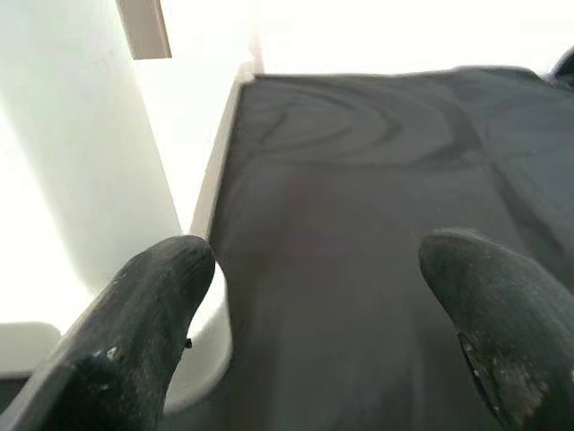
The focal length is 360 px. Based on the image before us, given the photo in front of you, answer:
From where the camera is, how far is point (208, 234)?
0.232m

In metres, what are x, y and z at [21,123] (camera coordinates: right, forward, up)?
(-0.058, 0.079, 0.019)

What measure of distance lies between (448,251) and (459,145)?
26.8 cm

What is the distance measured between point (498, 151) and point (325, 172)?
0.490 feet

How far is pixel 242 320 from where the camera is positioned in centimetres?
17.1

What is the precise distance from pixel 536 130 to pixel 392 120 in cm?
13.0

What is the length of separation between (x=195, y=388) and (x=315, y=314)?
0.061m

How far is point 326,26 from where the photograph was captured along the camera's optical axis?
1.763 ft

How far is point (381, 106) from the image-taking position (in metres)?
0.397

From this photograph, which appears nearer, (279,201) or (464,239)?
(464,239)

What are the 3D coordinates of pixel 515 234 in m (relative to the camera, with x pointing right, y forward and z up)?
(0.133, 0.211, -0.013)

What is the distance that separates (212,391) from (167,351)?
8.4 centimetres

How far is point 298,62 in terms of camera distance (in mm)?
568

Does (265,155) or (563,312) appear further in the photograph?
(265,155)

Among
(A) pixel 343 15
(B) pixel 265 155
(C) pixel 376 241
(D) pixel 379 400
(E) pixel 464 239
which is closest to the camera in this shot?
(E) pixel 464 239

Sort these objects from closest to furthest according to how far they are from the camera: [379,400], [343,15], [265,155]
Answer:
[379,400], [265,155], [343,15]

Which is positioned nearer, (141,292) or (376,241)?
(141,292)

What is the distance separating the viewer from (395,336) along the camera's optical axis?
158 mm

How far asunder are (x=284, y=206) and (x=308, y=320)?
10.2 cm

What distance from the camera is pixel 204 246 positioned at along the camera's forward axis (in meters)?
0.093

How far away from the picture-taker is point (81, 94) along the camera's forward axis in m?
0.081

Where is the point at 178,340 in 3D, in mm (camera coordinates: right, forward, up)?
(-23, 77, -27)

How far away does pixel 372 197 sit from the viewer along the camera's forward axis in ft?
0.844
